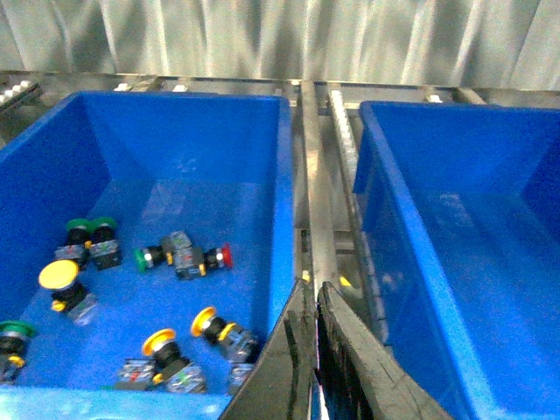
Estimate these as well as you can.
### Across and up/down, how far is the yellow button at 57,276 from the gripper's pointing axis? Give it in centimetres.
27.6 cm to the left, 20.3 cm down

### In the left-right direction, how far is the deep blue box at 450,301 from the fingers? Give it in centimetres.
12.9 cm to the right

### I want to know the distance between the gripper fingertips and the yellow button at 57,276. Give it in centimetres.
42.3 cm

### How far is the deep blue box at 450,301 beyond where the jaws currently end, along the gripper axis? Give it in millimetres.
129 mm

